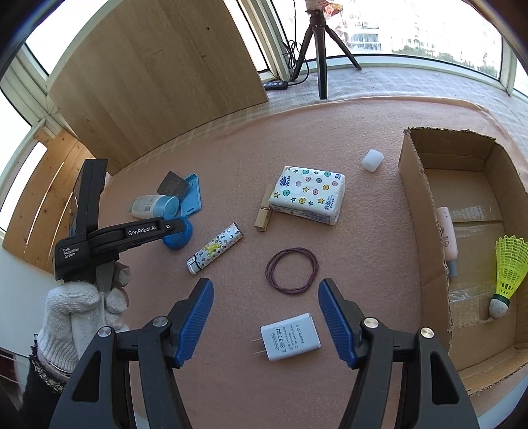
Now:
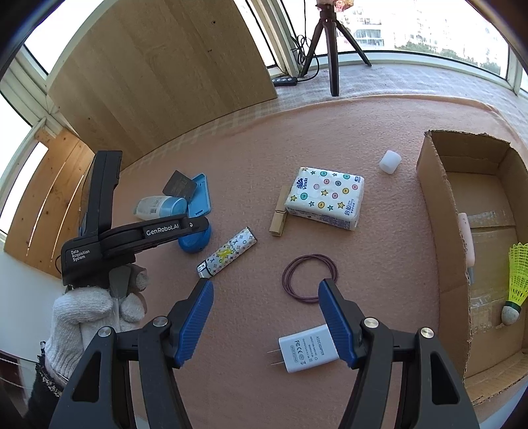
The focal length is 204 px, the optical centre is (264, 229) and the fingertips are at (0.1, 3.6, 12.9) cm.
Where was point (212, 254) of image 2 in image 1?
[201, 249]
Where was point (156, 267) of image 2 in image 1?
[147, 263]
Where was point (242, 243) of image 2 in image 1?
[229, 237]
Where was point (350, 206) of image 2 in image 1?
[330, 201]
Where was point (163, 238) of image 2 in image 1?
[144, 237]
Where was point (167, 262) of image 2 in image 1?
[158, 257]
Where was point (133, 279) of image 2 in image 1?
[116, 275]
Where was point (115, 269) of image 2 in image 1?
[100, 266]
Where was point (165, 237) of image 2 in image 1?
[145, 237]
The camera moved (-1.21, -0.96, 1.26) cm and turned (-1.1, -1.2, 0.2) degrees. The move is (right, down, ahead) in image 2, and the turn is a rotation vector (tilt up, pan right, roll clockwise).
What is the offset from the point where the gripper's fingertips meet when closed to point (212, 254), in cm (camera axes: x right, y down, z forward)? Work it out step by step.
Match in image 1: (201, 249)
Lens distortion: small
With the camera's turn undone = (201, 249) rotated by (1.1, 1.2, -0.2) degrees = (206, 245)
Parallax in y = 245 − 254 = -9 px, too small to triangulate
Depth by eye ≈ 23.1 cm
Right of the camera ≈ -6.1 cm
Down from the camera ≈ 3.0 cm
Offset = (right, down, depth) − fingertips = (-6.1, 3.0, 23.1) − (0.1, 3.6, 12.9) = (-6.2, -0.6, 10.2) cm
Between the fingers? no
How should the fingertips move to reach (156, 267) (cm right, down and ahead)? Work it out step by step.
Match in image 1: (147, 263)
Lens distortion: too large to triangulate
Depth by eye ≈ 27.1 cm
Right of the camera ≈ -16.3 cm
Down from the camera ≈ 5.8 cm
Offset = (right, down, depth) − fingertips = (-16.3, 5.8, 27.1) − (0.1, 3.6, 12.9) = (-16.4, 2.2, 14.2) cm
Between the fingers? no
